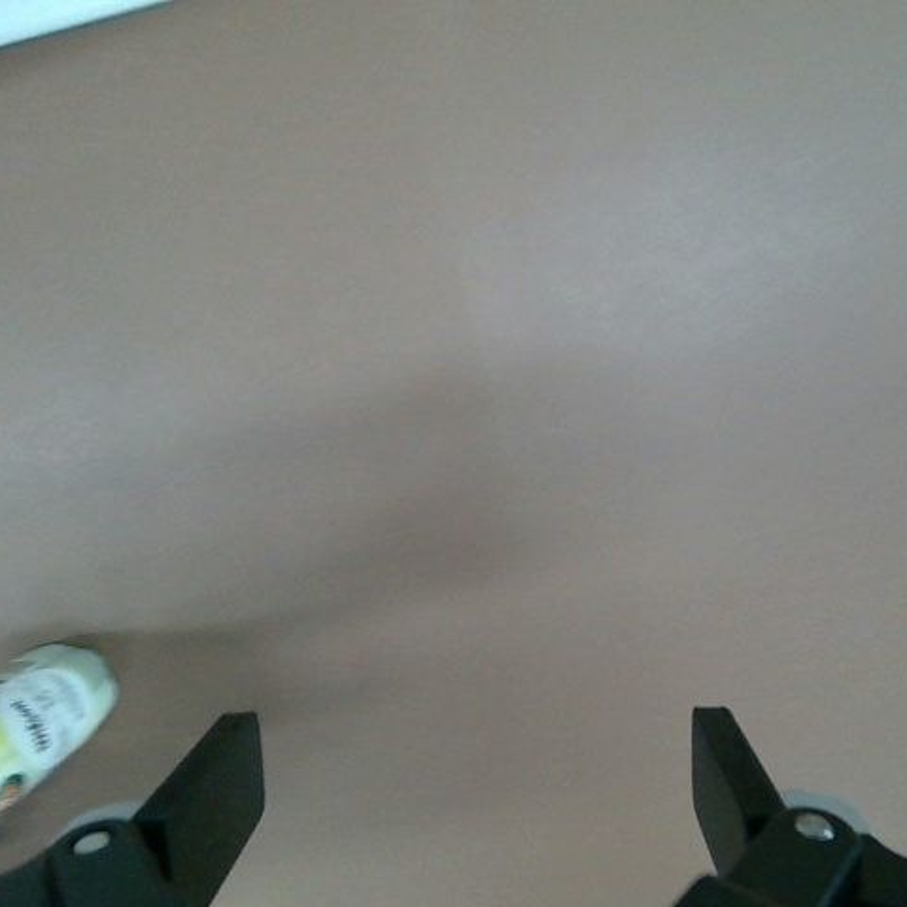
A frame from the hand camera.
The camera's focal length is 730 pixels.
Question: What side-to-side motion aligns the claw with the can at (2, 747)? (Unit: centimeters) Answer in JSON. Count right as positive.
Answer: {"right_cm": -29.0}

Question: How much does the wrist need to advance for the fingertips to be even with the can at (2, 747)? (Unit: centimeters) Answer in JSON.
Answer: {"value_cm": 24.4}

